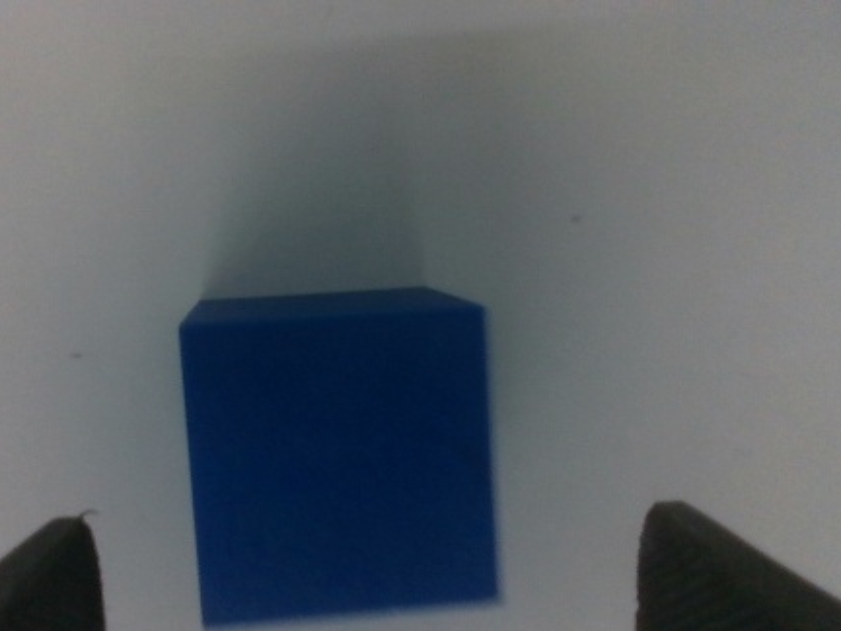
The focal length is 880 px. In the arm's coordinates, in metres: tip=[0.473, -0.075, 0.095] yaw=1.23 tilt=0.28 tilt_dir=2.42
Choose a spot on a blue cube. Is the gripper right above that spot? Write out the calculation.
Blue cube: pixel (339, 458)
Spot straight below the gripper: (352, 509)
Offset right in the image: about -0.001 m
Offset up in the image: about 0.009 m
Image right, in the arm's axes = (cos(yaw), sin(yaw)) = (cos(1.23), sin(1.23)) = (0.334, 0.942)
Image up, in the arm's axes = (-sin(yaw), cos(yaw)) = (-0.942, 0.334)
Move = offset right * image right + offset up * image up = -0.001 * (0.334, 0.942) + 0.009 * (-0.942, 0.334) = (-0.009, 0.002) m
Goal = tip + move = (0.473, -0.075) + (-0.009, 0.002) = (0.464, -0.073) m
Length of the move = sqrt((-0.009)^2 + 0.002^2) = 0.009 m
Lined up (within 0.02 m)? 0.009 < 0.02, so yes
